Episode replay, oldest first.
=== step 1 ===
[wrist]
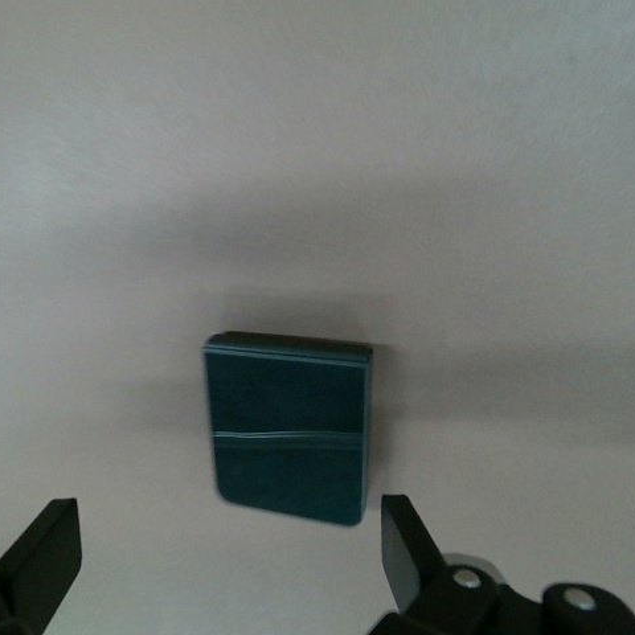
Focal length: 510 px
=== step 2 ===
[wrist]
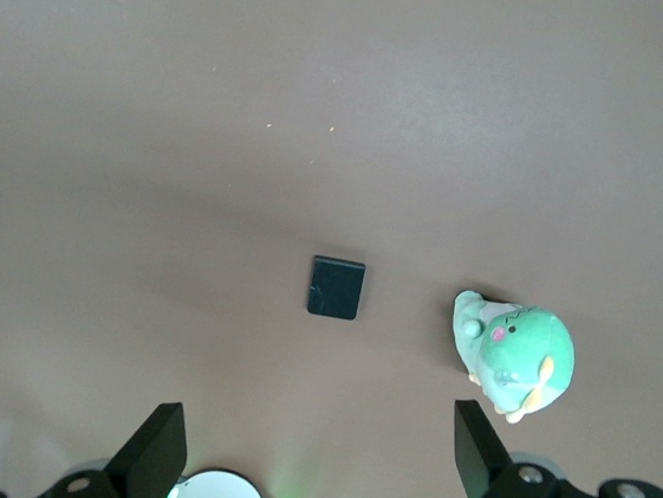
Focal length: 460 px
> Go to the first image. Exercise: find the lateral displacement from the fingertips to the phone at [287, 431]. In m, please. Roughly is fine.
Right 0.02 m.
